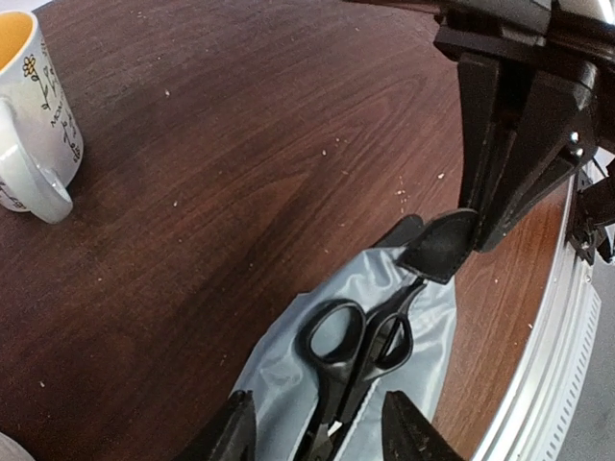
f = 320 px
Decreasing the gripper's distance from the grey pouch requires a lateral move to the left.
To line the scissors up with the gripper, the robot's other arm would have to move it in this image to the left.
